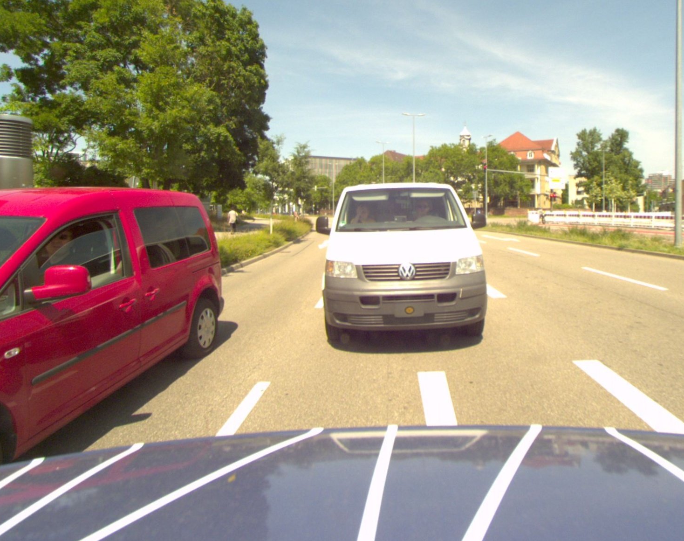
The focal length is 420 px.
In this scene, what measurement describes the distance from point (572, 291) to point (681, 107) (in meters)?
8.81

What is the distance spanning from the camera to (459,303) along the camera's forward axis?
4357mm

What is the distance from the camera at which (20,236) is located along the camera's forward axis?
9.97ft

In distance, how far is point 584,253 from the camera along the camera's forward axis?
1387 centimetres

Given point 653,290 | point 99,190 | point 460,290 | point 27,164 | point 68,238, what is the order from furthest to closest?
point 99,190, point 27,164, point 653,290, point 460,290, point 68,238

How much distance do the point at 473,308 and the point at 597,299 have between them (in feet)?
13.6

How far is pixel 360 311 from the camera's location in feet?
14.3

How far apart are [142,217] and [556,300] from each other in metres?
6.59

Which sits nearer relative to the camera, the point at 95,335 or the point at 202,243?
the point at 95,335

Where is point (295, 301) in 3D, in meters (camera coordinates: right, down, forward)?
(-0.81, 0.55, 8.32)

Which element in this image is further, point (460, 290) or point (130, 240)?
point (460, 290)

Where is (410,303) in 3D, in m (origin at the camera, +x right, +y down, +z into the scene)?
(0.72, 0.32, 4.29)

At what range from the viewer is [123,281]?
3.62 meters

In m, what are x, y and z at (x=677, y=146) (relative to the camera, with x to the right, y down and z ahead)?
(10.50, -3.79, 11.66)

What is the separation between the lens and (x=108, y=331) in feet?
11.2

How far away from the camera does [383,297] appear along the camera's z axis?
14.6 ft

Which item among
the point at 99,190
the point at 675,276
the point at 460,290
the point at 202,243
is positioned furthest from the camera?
the point at 99,190

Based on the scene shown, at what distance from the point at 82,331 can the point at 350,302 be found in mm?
2197

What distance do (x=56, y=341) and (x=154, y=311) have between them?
101cm

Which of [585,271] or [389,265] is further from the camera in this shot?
[585,271]

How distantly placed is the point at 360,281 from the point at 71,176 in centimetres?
3818

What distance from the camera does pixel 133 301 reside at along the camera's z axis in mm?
3737

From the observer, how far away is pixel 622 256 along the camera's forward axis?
12.6m
